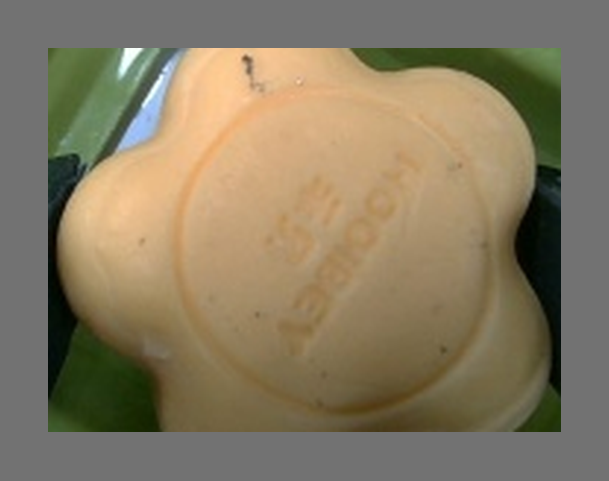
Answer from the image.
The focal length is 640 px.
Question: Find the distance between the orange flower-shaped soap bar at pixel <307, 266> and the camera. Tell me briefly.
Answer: Estimated at 68 mm.

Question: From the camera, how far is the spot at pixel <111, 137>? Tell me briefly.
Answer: The depth is 114 mm.

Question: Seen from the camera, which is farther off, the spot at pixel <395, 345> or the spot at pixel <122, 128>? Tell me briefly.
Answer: I'd go with the spot at pixel <122, 128>.

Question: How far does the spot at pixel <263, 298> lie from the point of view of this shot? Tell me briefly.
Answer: 68 mm, roughly.

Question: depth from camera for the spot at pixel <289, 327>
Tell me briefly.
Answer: The camera is 69 mm from the spot at pixel <289, 327>.

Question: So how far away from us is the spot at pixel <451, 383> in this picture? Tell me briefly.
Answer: The camera is 75 mm from the spot at pixel <451, 383>.

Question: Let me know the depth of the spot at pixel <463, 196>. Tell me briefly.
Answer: Looks like 72 mm.

